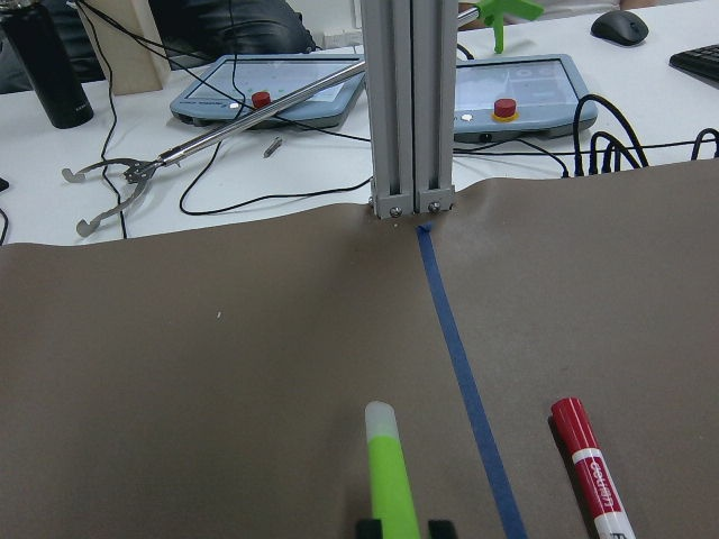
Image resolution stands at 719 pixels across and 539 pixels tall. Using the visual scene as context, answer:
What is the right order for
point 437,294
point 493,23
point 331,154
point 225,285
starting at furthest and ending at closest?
point 493,23
point 331,154
point 225,285
point 437,294

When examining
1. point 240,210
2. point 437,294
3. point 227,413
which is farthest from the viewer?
point 240,210

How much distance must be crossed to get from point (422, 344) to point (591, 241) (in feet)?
0.542

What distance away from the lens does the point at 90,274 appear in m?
0.428

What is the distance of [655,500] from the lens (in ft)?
0.852

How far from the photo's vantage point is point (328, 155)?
74.3cm

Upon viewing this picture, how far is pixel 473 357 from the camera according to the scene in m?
0.334

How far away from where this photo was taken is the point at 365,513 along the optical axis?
268 mm

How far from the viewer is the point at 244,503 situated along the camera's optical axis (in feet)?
0.910

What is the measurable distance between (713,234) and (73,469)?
0.472m

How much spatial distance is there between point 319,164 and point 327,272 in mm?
358

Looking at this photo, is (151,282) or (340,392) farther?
(151,282)

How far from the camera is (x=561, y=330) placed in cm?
34.2

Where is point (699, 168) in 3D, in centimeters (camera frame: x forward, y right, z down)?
(45.9, 30.2, -8.8)

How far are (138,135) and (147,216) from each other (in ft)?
0.780

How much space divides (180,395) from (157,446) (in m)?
0.035

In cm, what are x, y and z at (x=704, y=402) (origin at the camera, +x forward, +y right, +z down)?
(29.6, 19.8, 7.7)

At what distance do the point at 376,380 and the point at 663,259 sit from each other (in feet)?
0.762

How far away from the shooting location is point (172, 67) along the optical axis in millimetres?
1039

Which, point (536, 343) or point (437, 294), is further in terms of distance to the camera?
point (437, 294)

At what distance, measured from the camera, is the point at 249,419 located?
315mm

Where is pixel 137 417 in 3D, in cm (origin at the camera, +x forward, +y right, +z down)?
(32.3, -13.9, 9.3)

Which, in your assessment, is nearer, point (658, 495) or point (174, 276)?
point (658, 495)
